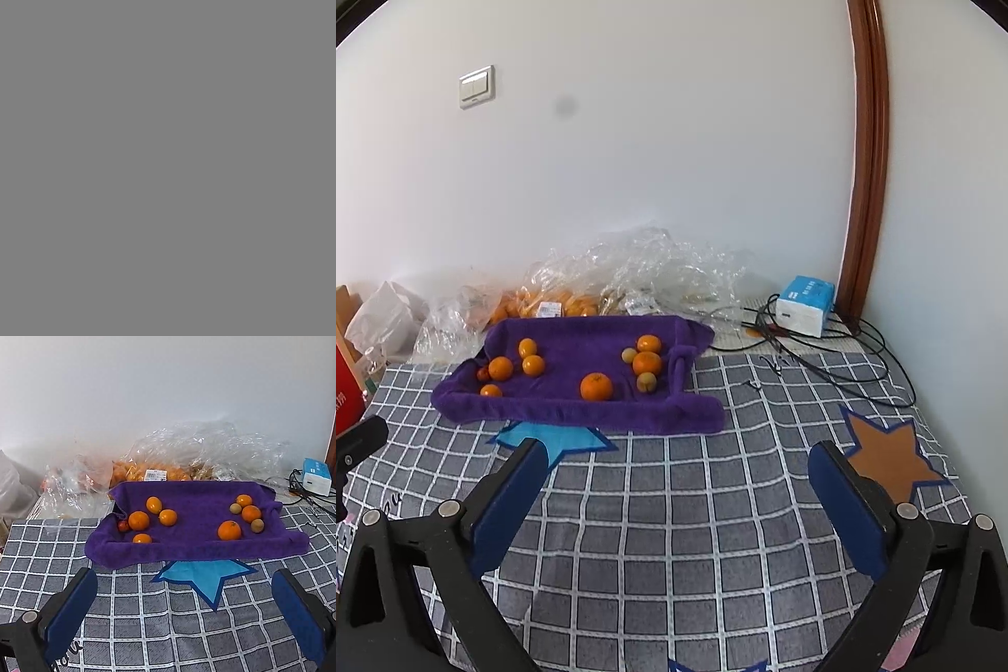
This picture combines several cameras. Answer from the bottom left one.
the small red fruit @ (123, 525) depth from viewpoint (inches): 16.0
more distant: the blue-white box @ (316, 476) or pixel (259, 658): blue-white box @ (316, 476)
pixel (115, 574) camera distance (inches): 13.4
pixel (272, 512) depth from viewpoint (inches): 16.5
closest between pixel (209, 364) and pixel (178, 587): pixel (178, 587)
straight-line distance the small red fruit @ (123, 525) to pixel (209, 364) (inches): 18.7
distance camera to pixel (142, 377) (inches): 20.5
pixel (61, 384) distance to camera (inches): 20.0
